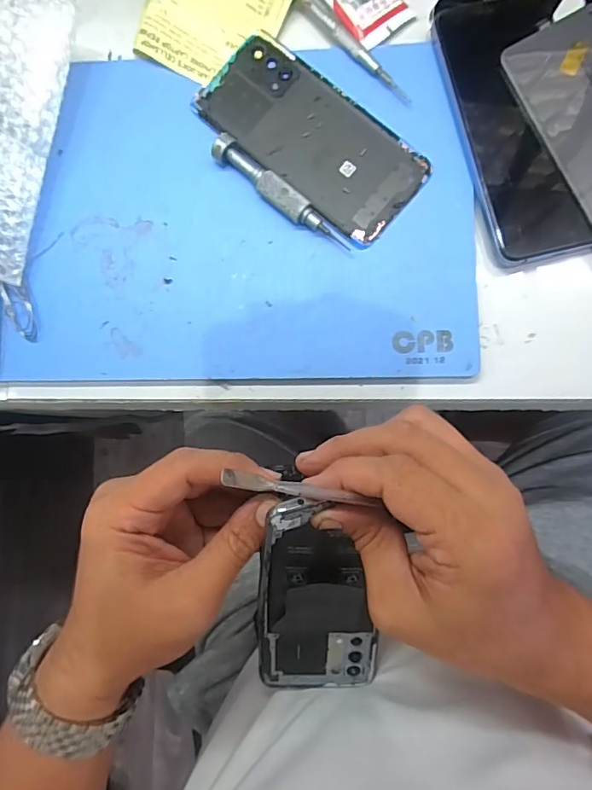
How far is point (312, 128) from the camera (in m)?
0.32
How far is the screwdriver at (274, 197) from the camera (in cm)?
31.0
